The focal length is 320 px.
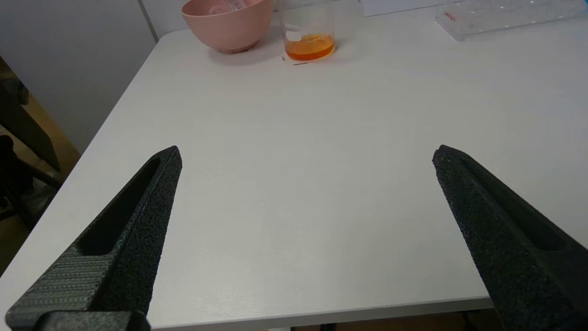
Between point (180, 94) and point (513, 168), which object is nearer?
point (513, 168)

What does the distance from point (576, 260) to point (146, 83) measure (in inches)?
20.79

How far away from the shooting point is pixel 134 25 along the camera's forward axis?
65.4 centimetres

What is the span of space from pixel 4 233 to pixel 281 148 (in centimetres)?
165.9

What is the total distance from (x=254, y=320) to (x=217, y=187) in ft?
0.439

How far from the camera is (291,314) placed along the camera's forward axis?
21.6cm

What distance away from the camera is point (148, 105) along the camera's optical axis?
1.447 ft

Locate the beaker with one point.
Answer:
(308, 36)

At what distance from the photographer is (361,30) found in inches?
19.46

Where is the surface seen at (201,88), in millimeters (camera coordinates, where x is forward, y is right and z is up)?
(451, -131, 108)

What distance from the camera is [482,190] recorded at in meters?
0.094

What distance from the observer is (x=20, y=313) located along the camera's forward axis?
2.32 inches

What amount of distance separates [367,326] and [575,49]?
1.294 feet

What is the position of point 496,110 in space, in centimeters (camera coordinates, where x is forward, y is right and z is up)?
(32.6, 20.3, 5.5)

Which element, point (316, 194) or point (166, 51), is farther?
point (166, 51)

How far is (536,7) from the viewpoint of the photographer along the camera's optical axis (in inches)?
17.63

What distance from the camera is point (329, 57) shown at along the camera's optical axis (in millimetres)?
454

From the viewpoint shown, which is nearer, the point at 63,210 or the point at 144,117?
the point at 63,210
